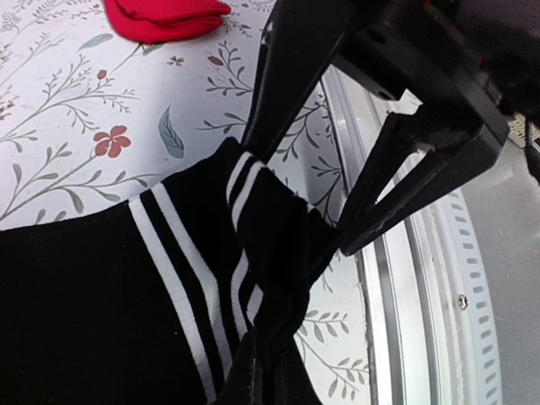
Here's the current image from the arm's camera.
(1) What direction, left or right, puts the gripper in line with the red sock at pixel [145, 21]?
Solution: Left.
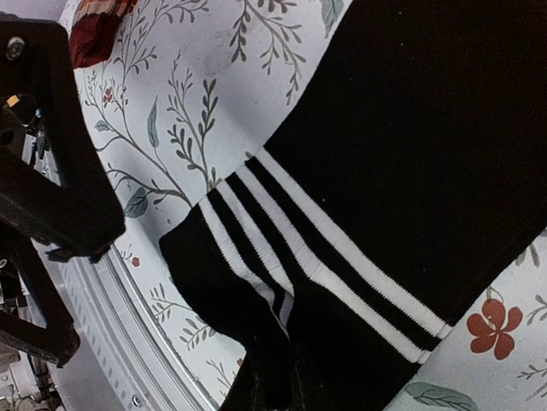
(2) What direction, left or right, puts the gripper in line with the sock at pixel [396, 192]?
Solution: Right.
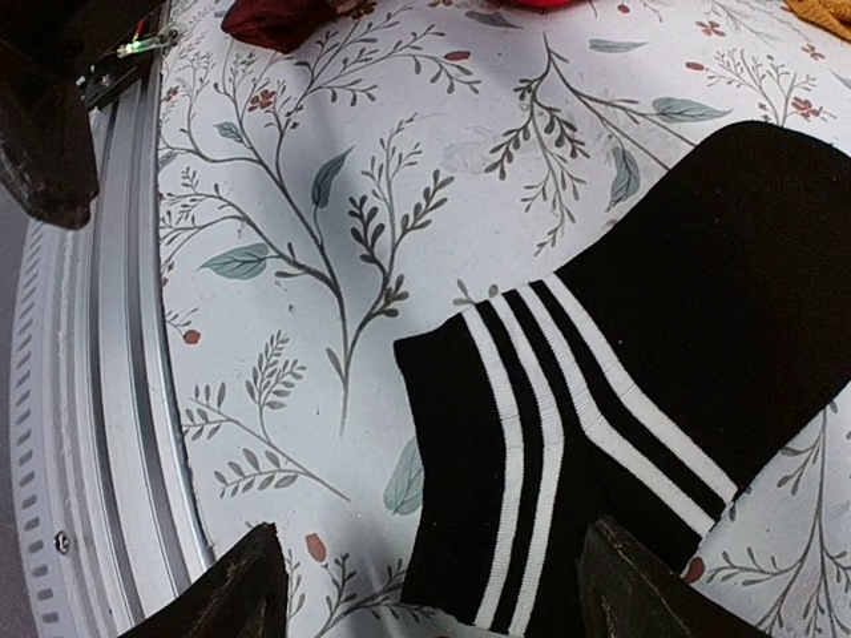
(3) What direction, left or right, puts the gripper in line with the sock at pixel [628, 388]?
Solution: Right.
